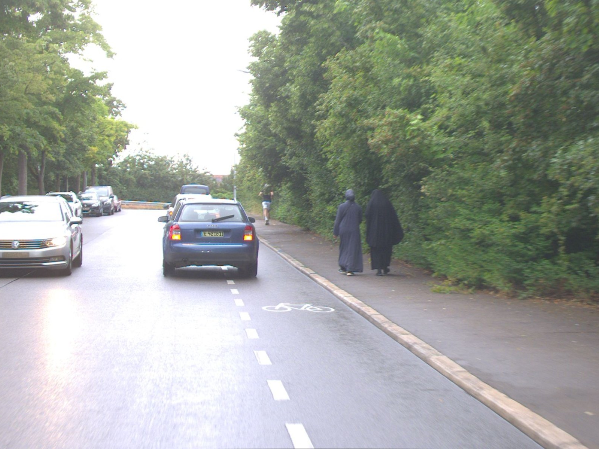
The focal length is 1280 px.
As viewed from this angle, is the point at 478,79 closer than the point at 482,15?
Yes

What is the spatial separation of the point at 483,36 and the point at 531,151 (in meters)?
5.57

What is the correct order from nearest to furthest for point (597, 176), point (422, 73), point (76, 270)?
1. point (597, 176)
2. point (422, 73)
3. point (76, 270)

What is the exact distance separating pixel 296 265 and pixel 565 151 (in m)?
9.50

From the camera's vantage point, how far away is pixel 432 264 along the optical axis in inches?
916

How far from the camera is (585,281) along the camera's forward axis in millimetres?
17759

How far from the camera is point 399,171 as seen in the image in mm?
25964

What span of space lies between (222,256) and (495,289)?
506cm

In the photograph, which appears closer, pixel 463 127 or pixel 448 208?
pixel 463 127

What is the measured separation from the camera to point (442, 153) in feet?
69.8

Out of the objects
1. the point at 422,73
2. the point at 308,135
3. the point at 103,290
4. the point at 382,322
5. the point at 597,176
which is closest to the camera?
the point at 382,322

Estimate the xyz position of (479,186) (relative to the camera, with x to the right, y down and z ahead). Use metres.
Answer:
(2.86, -0.60, 20.30)

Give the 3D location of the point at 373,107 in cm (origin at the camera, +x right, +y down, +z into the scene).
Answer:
(141, -219, 2429)

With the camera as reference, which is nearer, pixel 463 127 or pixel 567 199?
pixel 567 199

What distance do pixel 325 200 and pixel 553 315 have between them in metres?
22.5

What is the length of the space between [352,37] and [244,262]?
1035 cm

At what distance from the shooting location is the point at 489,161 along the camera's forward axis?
67.1 ft

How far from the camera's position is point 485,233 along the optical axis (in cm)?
1897

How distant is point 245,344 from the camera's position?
13143mm

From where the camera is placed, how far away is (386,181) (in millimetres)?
28633

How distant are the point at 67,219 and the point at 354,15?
961 cm

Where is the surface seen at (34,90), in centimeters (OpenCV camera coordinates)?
(-1024, -515, 4968)

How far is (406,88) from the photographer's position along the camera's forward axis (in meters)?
24.1
